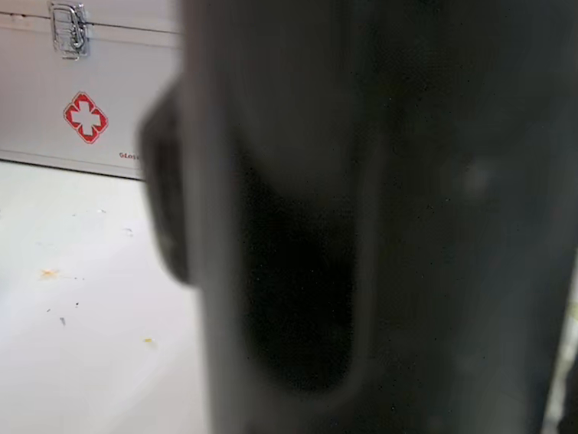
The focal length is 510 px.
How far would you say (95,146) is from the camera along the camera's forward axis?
1.705 feet

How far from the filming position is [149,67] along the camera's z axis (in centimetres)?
47.9

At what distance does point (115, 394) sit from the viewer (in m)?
0.249

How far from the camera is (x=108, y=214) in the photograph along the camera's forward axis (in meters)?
0.446

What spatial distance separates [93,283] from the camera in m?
0.345

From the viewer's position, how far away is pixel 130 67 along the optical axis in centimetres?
48.5

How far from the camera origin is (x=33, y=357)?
10.90 inches

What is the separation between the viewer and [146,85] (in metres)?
0.485
